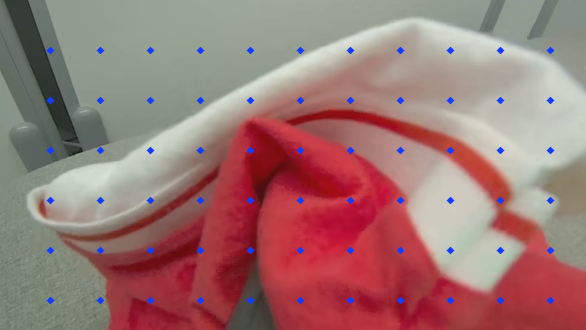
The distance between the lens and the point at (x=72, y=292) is 187mm.
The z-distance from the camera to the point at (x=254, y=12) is 642mm.
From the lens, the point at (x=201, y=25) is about 600mm away.
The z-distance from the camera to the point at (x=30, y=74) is 494mm.
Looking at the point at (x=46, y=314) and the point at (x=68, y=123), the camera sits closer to the point at (x=46, y=314).
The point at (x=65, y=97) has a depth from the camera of 536mm.
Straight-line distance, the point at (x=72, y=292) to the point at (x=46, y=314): 16mm.
